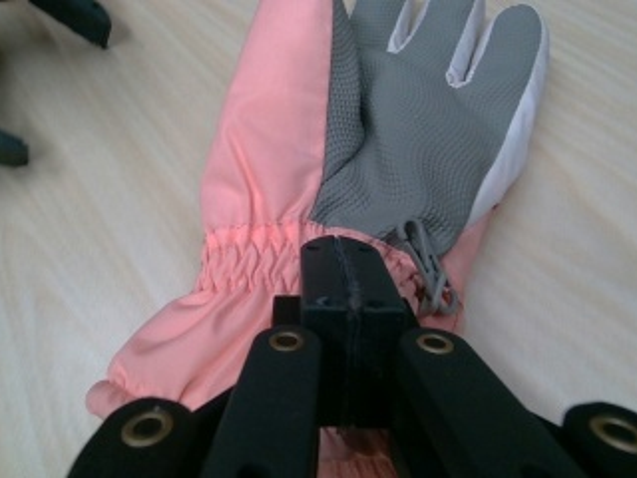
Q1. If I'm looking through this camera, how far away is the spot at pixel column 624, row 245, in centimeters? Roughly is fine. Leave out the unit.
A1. 15

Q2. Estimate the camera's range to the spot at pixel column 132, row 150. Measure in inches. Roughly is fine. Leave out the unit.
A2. 8

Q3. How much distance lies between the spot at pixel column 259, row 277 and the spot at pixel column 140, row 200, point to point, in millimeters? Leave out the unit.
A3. 79

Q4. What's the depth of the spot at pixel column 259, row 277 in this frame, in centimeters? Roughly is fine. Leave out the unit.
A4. 14

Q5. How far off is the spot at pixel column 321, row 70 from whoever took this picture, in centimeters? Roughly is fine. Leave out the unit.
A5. 15

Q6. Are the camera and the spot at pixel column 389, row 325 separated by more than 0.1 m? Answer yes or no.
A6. No.

